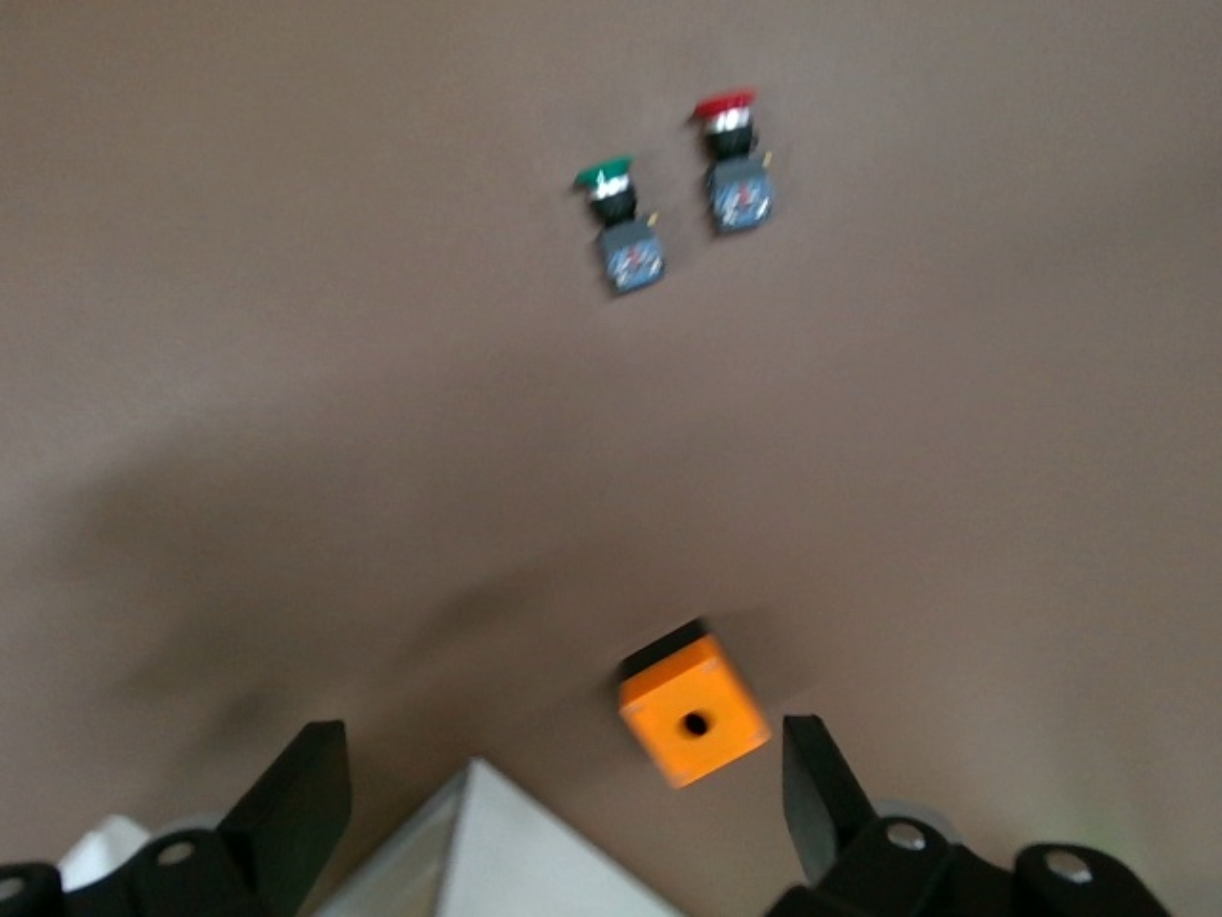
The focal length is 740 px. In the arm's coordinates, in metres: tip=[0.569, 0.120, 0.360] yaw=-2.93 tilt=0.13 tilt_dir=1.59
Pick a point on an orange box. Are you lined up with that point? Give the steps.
Orange box: pixel (690, 707)
Going straight down, the gripper lands at: (607, 421)
Gap right in the picture ~ 0.056 m
Gap up in the picture ~ -0.188 m
Picture right, in the arm's axes = (cos(yaw), sin(yaw)) = (cos(-2.93), sin(-2.93)) = (-0.978, -0.210)
Picture up, in the arm's axes = (-sin(yaw), cos(yaw)) = (0.210, -0.978)
Move = gap right * picture right + gap up * picture up = 0.056 * (-0.978, -0.210) + (-0.188) * (0.210, -0.978) = (-0.094, 0.172) m
Goal = tip + move = (0.569, 0.120) + (-0.094, 0.172) = (0.475, 0.292) m
Distance to move = sqrt((-0.094)**2 + 0.172**2) = 0.196 m
Lined up (within 0.02 m)? 0.196 >= 0.02, so no
